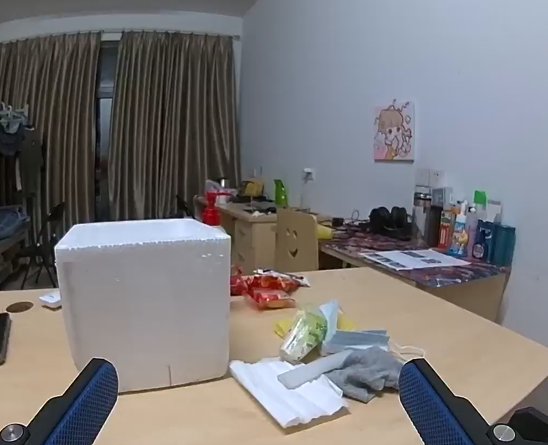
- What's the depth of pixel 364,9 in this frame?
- Pixel 364,9 sits about 1.69 m away.
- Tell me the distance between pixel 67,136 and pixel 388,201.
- 3.31 m or so.
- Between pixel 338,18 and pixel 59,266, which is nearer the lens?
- The closer one is pixel 59,266.
